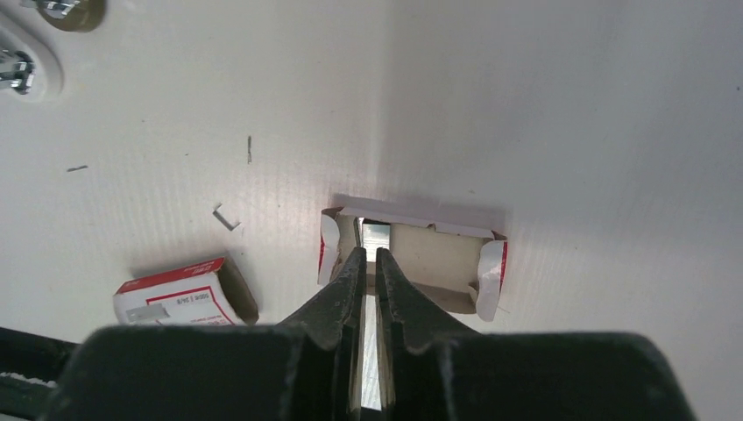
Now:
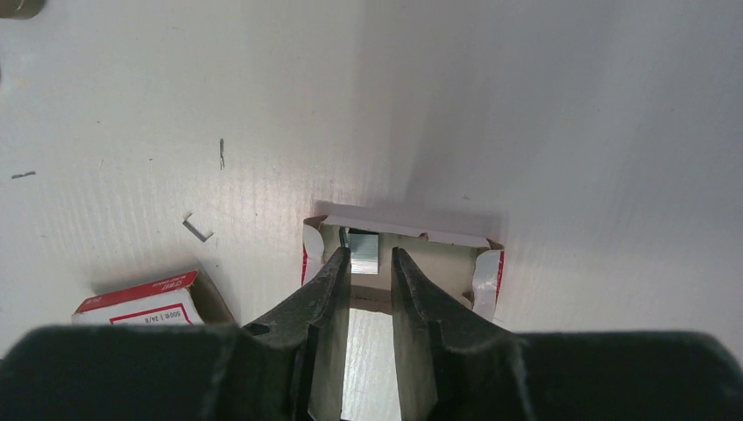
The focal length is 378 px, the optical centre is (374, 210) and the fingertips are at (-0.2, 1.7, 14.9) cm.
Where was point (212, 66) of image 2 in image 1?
[242, 71]
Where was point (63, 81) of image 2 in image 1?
[114, 84]
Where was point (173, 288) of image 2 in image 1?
[203, 272]
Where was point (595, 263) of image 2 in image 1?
[597, 255]
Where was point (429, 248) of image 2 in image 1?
[437, 238]
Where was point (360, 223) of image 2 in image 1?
[374, 214]
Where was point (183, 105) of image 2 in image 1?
[216, 106]
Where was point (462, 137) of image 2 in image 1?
[467, 135]
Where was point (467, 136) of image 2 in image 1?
[472, 134]
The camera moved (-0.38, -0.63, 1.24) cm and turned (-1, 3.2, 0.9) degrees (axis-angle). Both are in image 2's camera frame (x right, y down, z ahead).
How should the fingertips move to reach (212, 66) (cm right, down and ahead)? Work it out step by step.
Same point in image 1: (242, 71)
Lens distortion: small
With the camera's turn undone = (242, 71) rotated by (1, -3.2, -0.9) degrees = (215, 63)
Shift in x = 215 - 212 = 3 px, too small to triangulate
Estimated depth ~ 13.6 cm
Right of the camera = (x - centre x) * depth / focal length = (212 - 374) * 13.6 / 378 = -5.8 cm
Down from the camera = (y - centre y) * depth / focal length = (66 - 210) * 13.6 / 378 = -5.2 cm
Offset = (right, down, depth) - fingertips = (-5.8, -5.2, 13.6) - (-0.2, 1.7, 14.9) = (-5.6, -6.9, -1.3) cm
Between the fingers? no
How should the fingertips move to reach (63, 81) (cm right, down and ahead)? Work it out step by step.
Same point in image 1: (114, 84)
Lens distortion: small
With the camera's turn undone = (114, 84) rotated by (1, -3.2, -0.9) degrees = (78, 76)
Shift in x = 78 - 63 = 15 px
Pixels from centre = 78 - 374 = -296 px
Depth = (focal length * move right - pixels from centre * move ahead) / shift = (378 * (-0.38) - (-296) * 1.24) / 15 = (-143.64 - (-367.04)) / 15 = 223.4 / 15 = 14.9 cm
Right of the camera ~ -12.5 cm
Down from the camera ~ -5.2 cm
Offset = (right, down, depth) - fingertips = (-12.5, -5.2, 14.9) - (-0.2, 1.7, 14.9) = (-12.3, -6.9, 0.0) cm
Between the fingers? no
